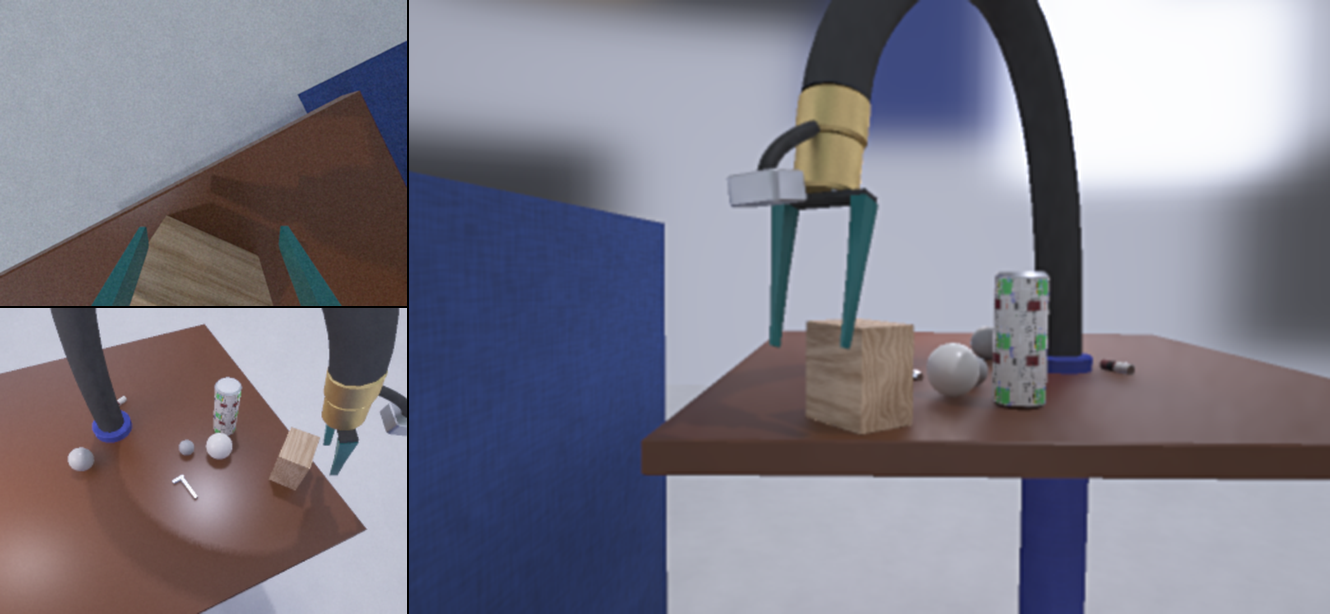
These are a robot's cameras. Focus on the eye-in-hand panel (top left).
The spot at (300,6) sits 916 mm from the camera.
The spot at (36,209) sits 1080 mm from the camera.
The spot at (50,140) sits 1044 mm from the camera.
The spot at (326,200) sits 178 mm from the camera.
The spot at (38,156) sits 1055 mm from the camera.
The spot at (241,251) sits 182 mm from the camera.
